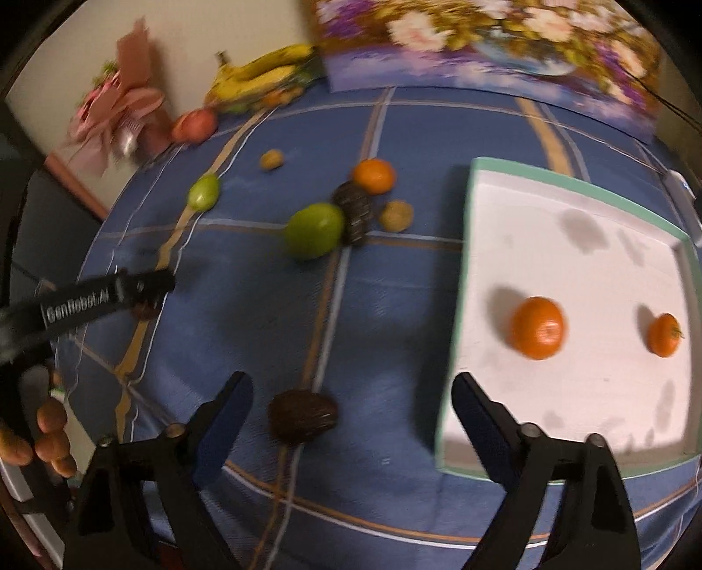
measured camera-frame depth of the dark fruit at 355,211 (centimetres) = 19.3
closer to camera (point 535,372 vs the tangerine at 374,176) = point 535,372
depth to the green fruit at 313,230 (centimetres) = 18.7
